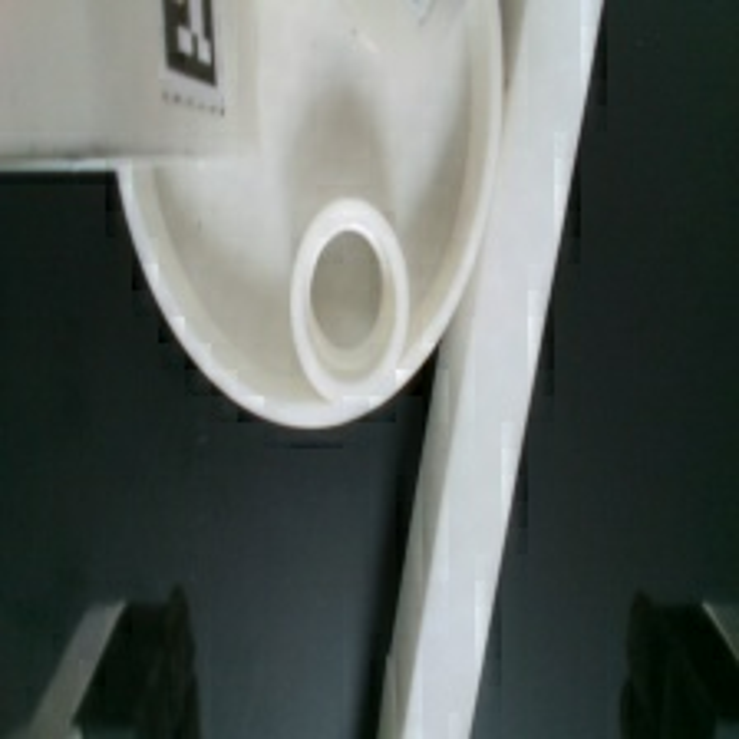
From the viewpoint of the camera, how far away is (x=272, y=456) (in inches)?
6.88

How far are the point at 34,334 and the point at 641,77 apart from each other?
19.9 cm

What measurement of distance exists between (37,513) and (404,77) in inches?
5.52

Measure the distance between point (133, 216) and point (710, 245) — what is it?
0.608 feet

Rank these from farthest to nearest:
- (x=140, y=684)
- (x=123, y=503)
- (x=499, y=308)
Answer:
(x=123, y=503) > (x=499, y=308) > (x=140, y=684)

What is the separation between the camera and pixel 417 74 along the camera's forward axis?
155 millimetres

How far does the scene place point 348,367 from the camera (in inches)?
5.92

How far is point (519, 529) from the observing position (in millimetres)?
188

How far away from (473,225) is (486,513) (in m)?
0.047

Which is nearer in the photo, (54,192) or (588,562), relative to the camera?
(54,192)

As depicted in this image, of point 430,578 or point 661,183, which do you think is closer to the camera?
point 430,578

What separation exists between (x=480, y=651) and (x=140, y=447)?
0.114m

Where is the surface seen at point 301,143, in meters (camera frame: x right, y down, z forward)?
(-0.022, -0.037, 0.154)

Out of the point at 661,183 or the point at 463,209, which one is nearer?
the point at 463,209

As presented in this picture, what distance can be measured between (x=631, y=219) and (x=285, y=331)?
118mm

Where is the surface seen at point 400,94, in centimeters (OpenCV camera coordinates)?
(0.8, -4.5, 15.6)

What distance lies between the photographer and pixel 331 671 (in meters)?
0.186

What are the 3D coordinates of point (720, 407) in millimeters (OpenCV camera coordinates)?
(126, 9, 190)

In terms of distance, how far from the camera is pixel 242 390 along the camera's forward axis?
0.140 meters

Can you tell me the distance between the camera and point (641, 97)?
17.3 cm

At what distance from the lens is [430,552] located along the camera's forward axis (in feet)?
0.511

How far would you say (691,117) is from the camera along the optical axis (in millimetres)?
176

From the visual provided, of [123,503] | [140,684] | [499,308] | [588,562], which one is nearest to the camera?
[140,684]
